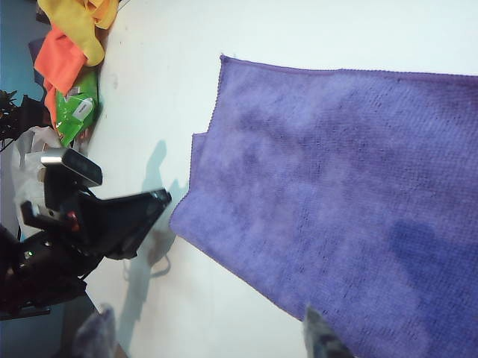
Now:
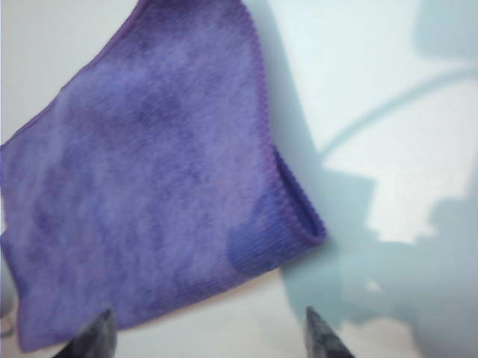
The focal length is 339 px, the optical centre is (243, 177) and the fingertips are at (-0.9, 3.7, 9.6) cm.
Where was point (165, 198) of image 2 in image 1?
[390, 256]
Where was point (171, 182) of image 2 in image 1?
[410, 251]
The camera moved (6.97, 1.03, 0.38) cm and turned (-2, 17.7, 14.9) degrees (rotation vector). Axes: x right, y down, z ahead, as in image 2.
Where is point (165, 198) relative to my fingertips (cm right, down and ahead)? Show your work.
Match in image 1: (390, 256)
Lens distortion: small
Corrected for the turn = (390, 256) rotated by (2, -17.7, -14.9) degrees = (290, 214)
Disparity in x = 290 - 165 = 125 px
Pixels from centre = 290 - 243 = 47 px
Depth = (focal length * move right - pixels from centre * move ahead) / disparity = (339 * 6.97 - 47 * 0.38) / 125 = (2362.83 - 17.86) / 125 = 2344.97 / 125 = 18.8 cm
Right of the camera = (x - centre x) * depth / focal length = (165 - 243) * 18.8 / 339 = -4.3 cm
Down from the camera = (y - centre y) * depth / focal length = (198 - 177) * 18.8 / 339 = 1.2 cm
From the fingertips = (right, down, depth) - fingertips = (-4.3, 1.2, 18.8) - (-0.9, 3.7, 9.6) = (-3.4, -2.5, 9.2) cm
Between the fingers? no
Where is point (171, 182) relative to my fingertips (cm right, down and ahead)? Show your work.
Match in image 1: (410, 251)
Lens distortion: small
Corrected for the turn = (410, 251) rotated by (2, -17.7, -14.9) degrees = (304, 204)
Disparity in x = 304 - 171 = 133 px
Pixels from centre = 304 - 243 = 61 px
Depth = (focal length * move right - pixels from centre * move ahead) / disparity = (339 * 6.97 - 61 * 0.38) / 133 = (2362.83 - 23.18) / 133 = 2339.65 / 133 = 17.6 cm
Right of the camera = (x - centre x) * depth / focal length = (171 - 243) * 17.6 / 339 = -3.7 cm
Down from the camera = (y - centre y) * depth / focal length = (182 - 177) * 17.6 / 339 = 0.3 cm
From the fingertips = (right, down, depth) - fingertips = (-3.7, 0.3, 17.6) - (-0.9, 3.7, 9.6) = (-2.8, -3.4, 8.0) cm
Between the fingers? no
